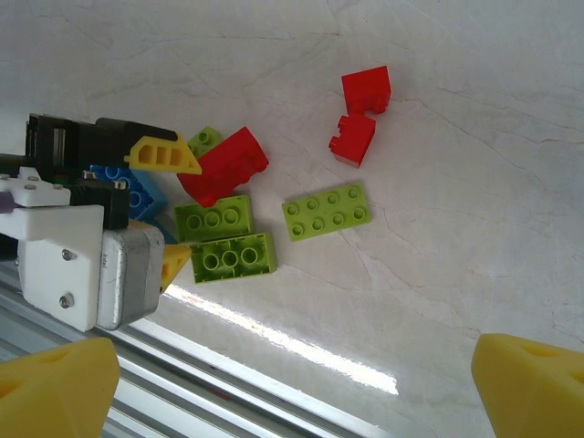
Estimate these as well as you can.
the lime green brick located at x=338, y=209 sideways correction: Right: 36 mm.
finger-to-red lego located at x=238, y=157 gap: 193 mm.
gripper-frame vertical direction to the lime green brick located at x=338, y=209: Down.
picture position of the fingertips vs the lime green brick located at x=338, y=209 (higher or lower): Lower.
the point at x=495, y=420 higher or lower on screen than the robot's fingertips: Lower.
